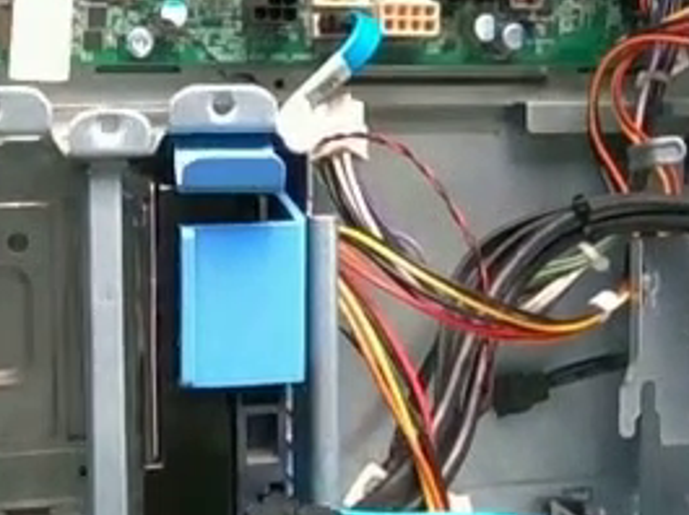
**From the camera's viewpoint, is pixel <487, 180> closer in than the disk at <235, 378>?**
No

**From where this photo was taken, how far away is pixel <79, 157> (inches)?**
6.1 in

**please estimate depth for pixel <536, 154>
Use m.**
0.347 m

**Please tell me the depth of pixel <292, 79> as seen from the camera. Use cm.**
31.4 cm

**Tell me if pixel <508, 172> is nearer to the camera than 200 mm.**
No

